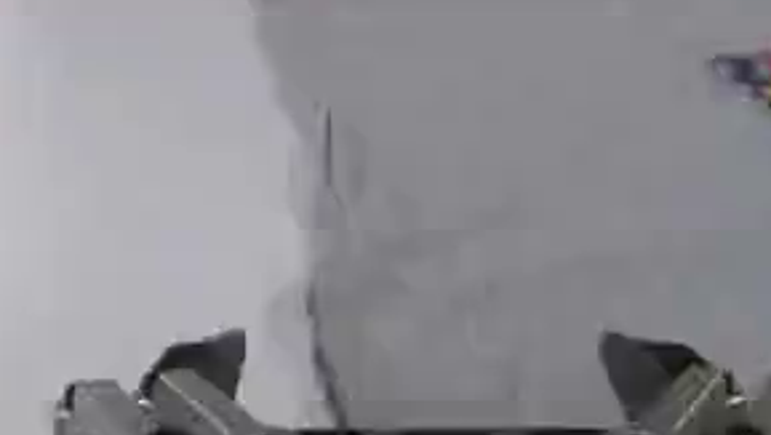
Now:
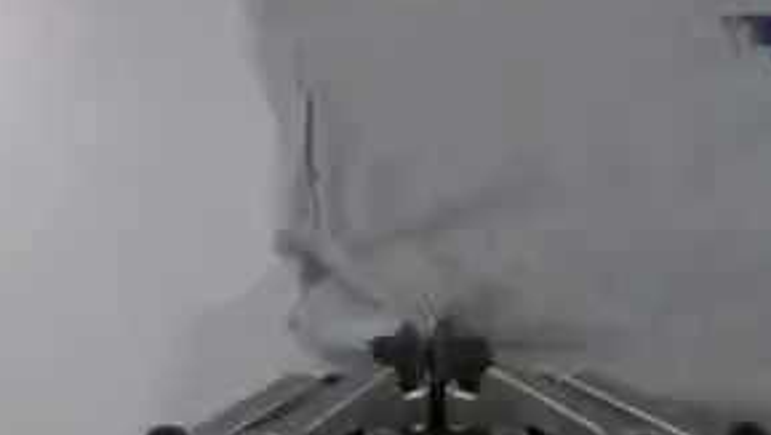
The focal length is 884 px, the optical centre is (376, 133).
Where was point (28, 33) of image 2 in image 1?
out of view
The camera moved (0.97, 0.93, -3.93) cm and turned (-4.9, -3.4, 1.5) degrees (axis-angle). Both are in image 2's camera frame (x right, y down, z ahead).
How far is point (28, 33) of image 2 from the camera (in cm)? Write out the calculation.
In image 1: out of view, so can't triangulate
Estimated depth ≈ 48.9 cm
